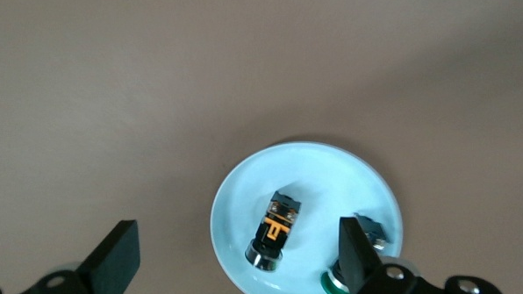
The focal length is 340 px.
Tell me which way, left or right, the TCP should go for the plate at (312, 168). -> right
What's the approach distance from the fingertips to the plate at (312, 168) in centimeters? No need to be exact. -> 18 centimeters
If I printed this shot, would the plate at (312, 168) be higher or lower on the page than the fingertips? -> higher
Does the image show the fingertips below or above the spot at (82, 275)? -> above
